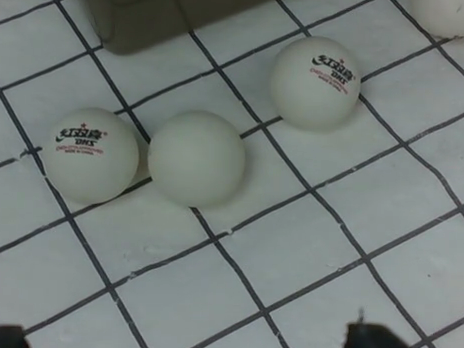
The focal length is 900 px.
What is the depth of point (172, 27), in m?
0.421
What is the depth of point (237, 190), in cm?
38.3
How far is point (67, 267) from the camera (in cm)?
36.5
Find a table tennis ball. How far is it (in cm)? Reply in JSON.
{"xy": [198, 148], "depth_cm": 35.4}
